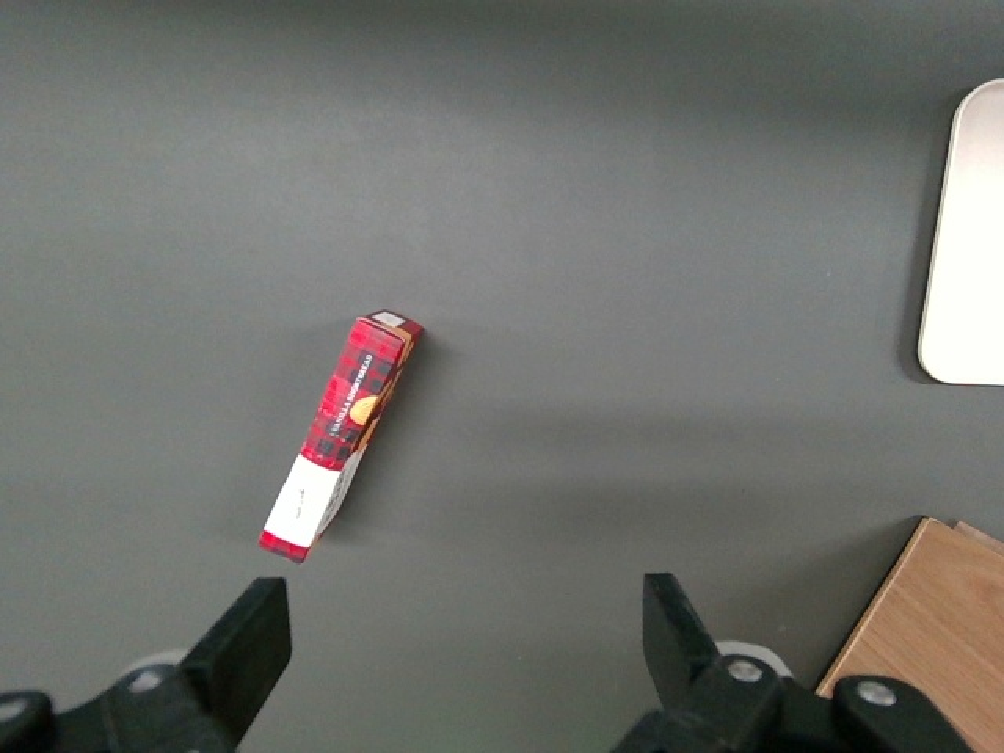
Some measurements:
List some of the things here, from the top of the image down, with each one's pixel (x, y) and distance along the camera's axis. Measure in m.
white tray: [962, 331], 0.563 m
red plaid box: [353, 400], 0.482 m

